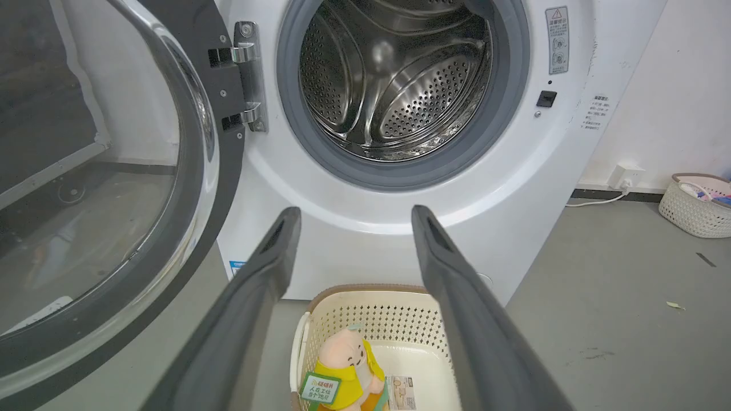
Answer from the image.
Operator: Does the camera see the surface at (x=476, y=229) at a greater distance than the door at (x=108, y=188)?
Robot: yes
Operator: Does the surface at (x=642, y=247) lie beyond 65 inches of the camera?
Robot: no
Operator: Could you estimate how far the surface at (x=429, y=104) is from the camera? Roughly is fine. Write numbers in words.
Robot: twenty-eight inches
Operator: Give an estimate of the distance between the door at (x=108, y=188) and the surface at (x=148, y=360). Roughly is fine. Write numbers in words.
Robot: seventeen inches
